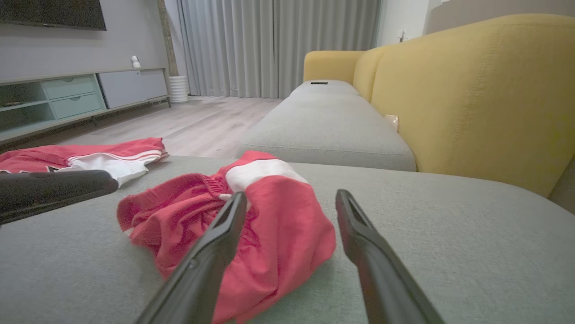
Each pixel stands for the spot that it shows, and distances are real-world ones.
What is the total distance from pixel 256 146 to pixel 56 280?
0.530 metres

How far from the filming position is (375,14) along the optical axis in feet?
9.993

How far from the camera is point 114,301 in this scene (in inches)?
7.45

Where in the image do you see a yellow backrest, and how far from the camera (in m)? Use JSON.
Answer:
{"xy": [471, 90], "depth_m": 0.481}

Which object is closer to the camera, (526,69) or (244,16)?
(526,69)

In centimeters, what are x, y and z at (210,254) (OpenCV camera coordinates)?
(-2.6, 2.5, 7.4)

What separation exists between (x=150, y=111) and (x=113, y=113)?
16.16 inches

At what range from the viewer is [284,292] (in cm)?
17.1

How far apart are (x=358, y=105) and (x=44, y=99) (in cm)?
229.0

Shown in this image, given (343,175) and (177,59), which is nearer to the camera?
(343,175)

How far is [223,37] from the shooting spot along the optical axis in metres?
3.483

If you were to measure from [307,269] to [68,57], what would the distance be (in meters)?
3.075

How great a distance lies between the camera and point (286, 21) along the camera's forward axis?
3260 millimetres

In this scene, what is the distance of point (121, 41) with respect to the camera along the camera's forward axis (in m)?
2.536

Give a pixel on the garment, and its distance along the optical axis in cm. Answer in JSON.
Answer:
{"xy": [278, 216], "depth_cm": 18.0}

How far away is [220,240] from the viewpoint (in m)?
0.081

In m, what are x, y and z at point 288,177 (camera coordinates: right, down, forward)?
(0.000, -0.002, 0.195)

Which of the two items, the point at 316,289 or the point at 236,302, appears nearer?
the point at 236,302

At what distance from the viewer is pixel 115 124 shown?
2.239 metres
